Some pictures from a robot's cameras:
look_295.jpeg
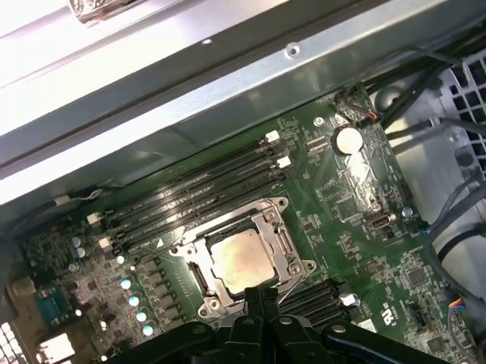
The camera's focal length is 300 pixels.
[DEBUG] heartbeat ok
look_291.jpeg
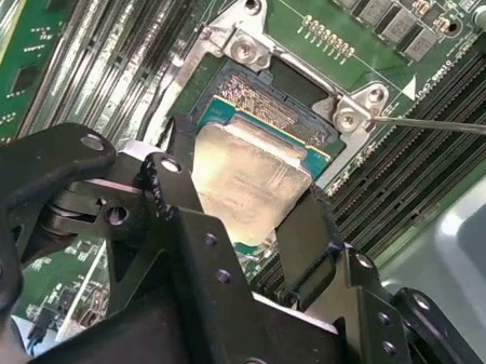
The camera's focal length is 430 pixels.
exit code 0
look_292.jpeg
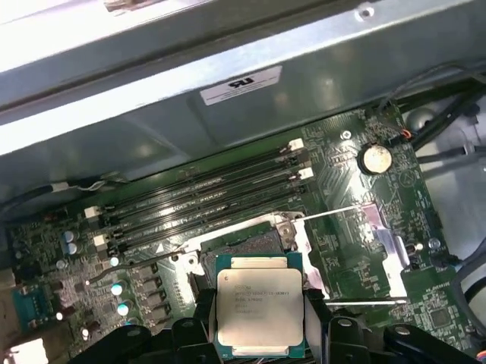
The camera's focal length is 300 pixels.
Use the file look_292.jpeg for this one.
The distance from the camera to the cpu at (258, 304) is 15 centimeters.
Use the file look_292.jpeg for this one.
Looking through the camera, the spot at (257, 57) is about 7 centimeters away.
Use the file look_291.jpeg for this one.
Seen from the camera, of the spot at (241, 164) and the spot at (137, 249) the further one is the spot at (241, 164).
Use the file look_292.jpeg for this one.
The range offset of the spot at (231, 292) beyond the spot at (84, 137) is 4 centimeters.
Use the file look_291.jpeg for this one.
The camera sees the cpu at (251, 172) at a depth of 14 centimeters.
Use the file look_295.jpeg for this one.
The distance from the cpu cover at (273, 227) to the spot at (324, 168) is 6 centimeters.
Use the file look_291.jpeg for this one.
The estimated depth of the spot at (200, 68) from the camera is 15 centimeters.
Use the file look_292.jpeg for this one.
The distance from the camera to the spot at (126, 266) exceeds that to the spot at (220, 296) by 7 centimeters.
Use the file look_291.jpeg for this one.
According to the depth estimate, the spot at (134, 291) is 9 centimeters from the camera.
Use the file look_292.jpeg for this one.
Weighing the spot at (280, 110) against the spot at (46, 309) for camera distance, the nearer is the spot at (280, 110).
